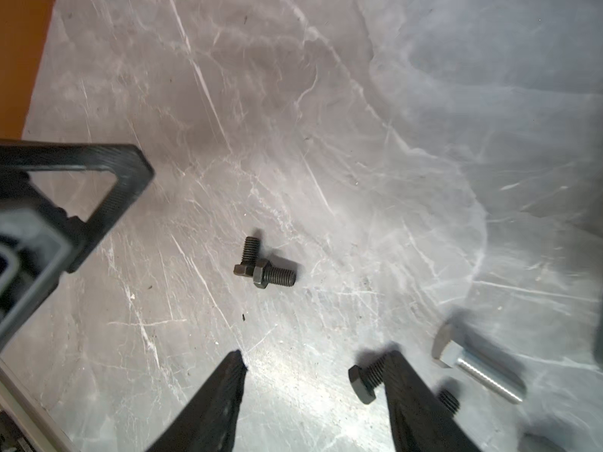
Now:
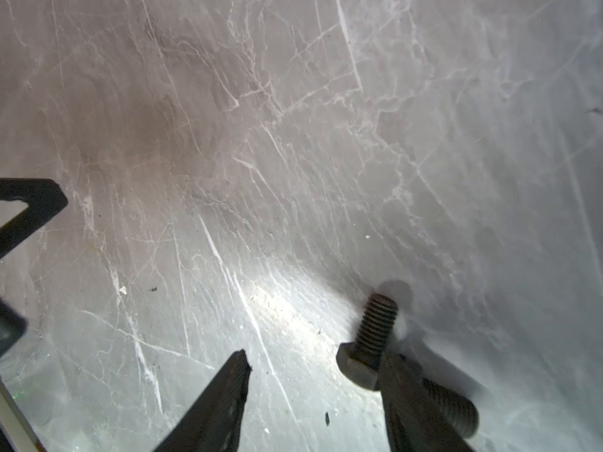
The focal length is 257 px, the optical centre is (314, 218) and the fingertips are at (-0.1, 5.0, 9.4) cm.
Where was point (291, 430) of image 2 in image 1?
[228, 335]
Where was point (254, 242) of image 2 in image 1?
[198, 238]
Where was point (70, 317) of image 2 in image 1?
[99, 332]
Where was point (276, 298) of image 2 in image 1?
[212, 262]
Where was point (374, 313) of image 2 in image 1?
[248, 245]
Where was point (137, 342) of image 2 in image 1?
[142, 326]
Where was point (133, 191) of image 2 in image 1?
[136, 235]
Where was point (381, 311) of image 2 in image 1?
[251, 243]
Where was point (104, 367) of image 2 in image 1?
[122, 356]
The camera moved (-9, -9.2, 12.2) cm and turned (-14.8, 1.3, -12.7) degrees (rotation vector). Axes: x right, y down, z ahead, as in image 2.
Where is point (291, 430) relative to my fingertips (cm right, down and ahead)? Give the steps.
Same point in image 1: (228, 335)
Lens distortion: small
With the camera's turn undone = (228, 335) rotated by (14.8, -1.3, 12.7) degrees = (212, 243)
Parallax in y = 243 − 430 = -187 px
Pixels from centre = 243 − 218 = 25 px
Depth = (focal length × move down − pixels from centre × move ahead) ÷ parallax = (257 × (-9.2) − 25 × 12.2) ÷ (-187) = (-2364.4 − 305) ÷ (-187) = -2669.4 ÷ (-187) = 14.3 cm
Right of the camera ≈ -1.2 cm
Down from the camera ≈ 11.1 cm
Offset = (right, down, depth) − fingertips = (-1.2, 11.1, 14.3) − (-0.1, 5.0, 9.4) = (-1.1, 6.1, 4.9) cm
Would the fingertips close on that exact spot? no
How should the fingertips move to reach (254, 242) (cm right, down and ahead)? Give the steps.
Same point in image 1: (198, 238)
Lens distortion: small
With the camera's turn undone = (198, 238) rotated by (14.8, -1.3, 12.7) degrees = (194, 143)
Parallax in y = 143 − 242 = -99 px
Pixels from centre = 143 − 218 = -75 px
Depth = (focal length × move down − pixels from centre × move ahead) ÷ parallax = (257 × (-9.2) − (-75) × 12.2) ÷ (-99) = (-2364.4 − (-915)) ÷ (-99) = -1449.4 ÷ (-99) = 14.6 cm
Right of the camera = (x − centre x) × depth ÷ focal length = (254 − 314) × 14.6 ÷ 257 = -3.4 cm
Down from the camera = (y − centre y) × depth ÷ focal length = (242 − 218) × 14.6 ÷ 257 = 1.4 cm
Offset = (right, down, depth) − fingertips = (-3.4, 1.4, 14.6) − (-0.1, 5.0, 9.4) = (-3.3, -3.6, 5.2) cm
Would the fingertips close on that exact spot? no
